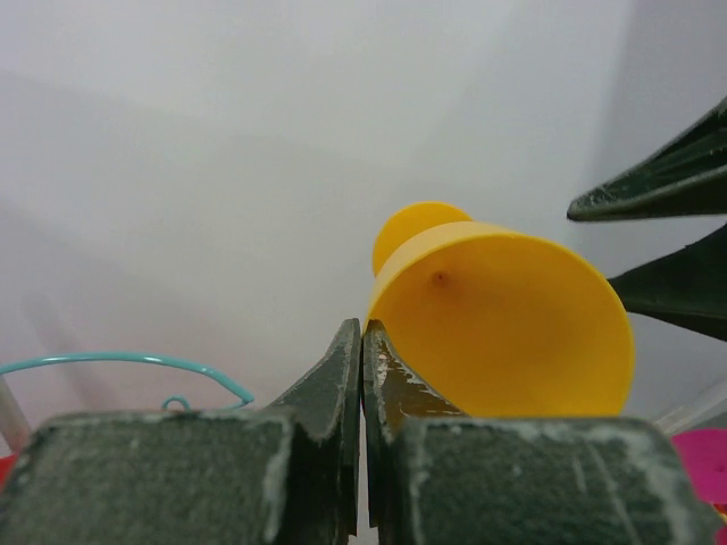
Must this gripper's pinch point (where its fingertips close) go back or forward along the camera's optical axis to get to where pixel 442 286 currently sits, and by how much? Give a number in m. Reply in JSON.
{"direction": "forward", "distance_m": 0.044}

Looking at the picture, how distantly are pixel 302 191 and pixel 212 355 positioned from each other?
0.22 meters

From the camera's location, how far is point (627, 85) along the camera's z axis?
58.2 cm

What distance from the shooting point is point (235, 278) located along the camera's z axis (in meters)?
0.52

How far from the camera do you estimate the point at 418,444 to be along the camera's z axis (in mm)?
33

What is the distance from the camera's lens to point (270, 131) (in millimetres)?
495

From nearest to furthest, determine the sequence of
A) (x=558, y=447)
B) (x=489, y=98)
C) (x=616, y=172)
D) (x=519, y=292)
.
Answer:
(x=558, y=447) < (x=519, y=292) < (x=489, y=98) < (x=616, y=172)

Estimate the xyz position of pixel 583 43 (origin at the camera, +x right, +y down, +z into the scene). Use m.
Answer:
(0.271, -0.290, 0.558)

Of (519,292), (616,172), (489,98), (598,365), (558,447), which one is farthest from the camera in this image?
(616,172)

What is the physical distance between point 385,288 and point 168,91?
442 mm

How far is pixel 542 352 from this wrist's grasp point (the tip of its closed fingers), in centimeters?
6.5

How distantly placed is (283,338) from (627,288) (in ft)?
1.29

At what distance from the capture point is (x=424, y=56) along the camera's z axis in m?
0.52

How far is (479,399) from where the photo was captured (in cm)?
16.7

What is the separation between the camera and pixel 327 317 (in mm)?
545

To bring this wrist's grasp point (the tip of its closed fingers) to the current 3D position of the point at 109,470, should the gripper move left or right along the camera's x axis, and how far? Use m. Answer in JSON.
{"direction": "left", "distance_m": 0.016}

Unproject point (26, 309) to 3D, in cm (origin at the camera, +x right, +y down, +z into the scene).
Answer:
(-38.3, 4.2, 48.7)

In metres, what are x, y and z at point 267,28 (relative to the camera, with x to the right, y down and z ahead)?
(-0.111, -0.262, 0.474)

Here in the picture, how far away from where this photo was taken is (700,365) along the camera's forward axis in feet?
2.30

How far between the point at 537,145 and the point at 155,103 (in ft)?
1.49

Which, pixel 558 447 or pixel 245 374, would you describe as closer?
pixel 558 447

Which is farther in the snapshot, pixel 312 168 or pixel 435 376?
pixel 312 168

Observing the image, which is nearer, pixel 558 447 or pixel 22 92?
pixel 558 447

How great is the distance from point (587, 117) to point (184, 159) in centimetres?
50.3

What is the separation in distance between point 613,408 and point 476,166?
462mm

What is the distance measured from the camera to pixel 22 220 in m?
0.47

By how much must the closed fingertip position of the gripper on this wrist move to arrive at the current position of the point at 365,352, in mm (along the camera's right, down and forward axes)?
(1, 2, -33)
